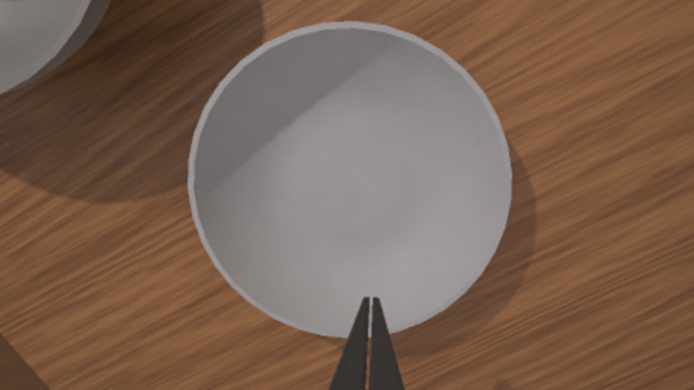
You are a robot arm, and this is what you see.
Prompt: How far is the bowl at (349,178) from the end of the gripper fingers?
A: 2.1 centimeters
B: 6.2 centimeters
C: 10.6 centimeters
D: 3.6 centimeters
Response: C: 10.6 centimeters

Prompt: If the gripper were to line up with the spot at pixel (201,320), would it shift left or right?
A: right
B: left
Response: B: left

